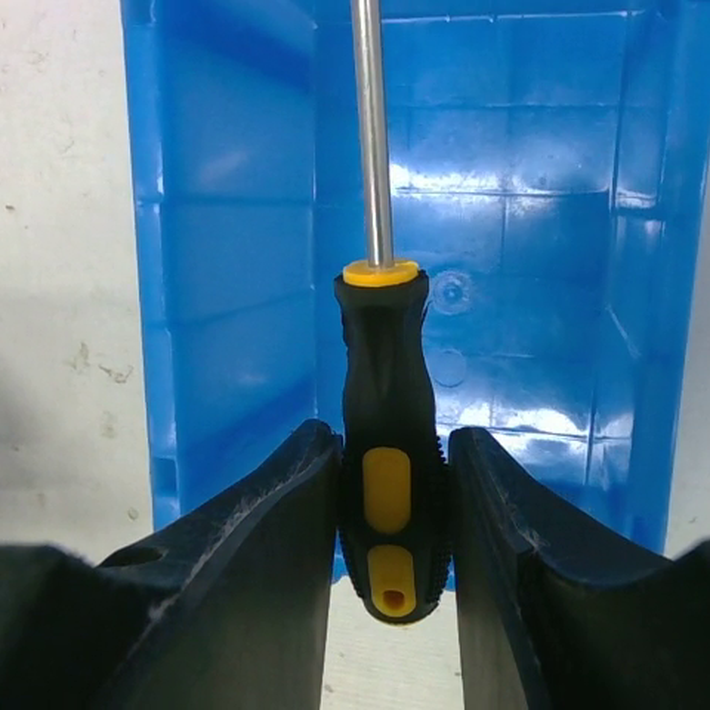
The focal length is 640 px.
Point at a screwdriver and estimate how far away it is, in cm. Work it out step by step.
Location: (395, 496)
Edge pixels: (387, 124), (396, 622)
Span in the image = sqrt((396 - 387)**2 + (622 - 124)**2) = 498 px
True span ~ 10.3 cm
Distance = focal length * true span / span in the image = 640 * 10.3 / 498 = 13.2 cm
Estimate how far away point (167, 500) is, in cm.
20.0
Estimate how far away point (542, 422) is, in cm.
28.1
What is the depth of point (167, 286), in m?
0.186
